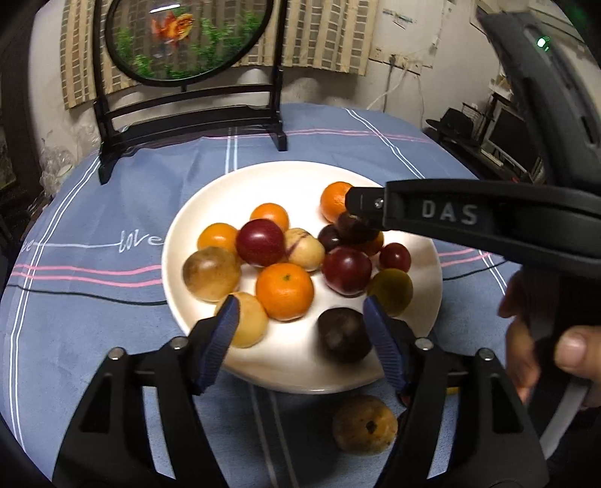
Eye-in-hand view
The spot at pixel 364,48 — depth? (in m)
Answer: ~0.691 meters
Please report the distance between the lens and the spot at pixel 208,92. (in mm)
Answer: ~325 millimeters
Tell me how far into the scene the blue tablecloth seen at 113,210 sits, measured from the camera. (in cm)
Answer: ~23.4 centimeters
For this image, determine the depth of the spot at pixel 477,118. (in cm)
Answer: ~94.3 centimeters
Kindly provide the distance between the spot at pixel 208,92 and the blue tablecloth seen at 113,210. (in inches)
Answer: ~10.0 inches
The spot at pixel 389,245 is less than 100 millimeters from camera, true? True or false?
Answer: false
